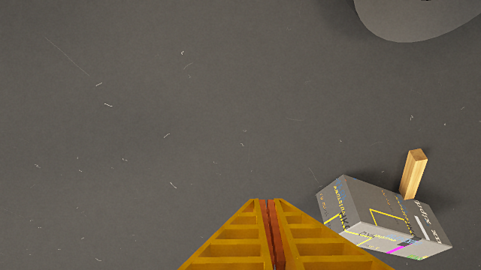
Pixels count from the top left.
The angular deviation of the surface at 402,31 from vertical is 90°.
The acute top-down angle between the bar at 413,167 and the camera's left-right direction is 75°.
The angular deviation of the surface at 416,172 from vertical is 89°.
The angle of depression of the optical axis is 44°.
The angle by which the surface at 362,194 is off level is 90°.
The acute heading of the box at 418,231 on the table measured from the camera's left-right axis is 30°.
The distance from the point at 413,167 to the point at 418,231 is 6.5 centimeters.
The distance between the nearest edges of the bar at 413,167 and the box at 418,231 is 0.4 centimeters.
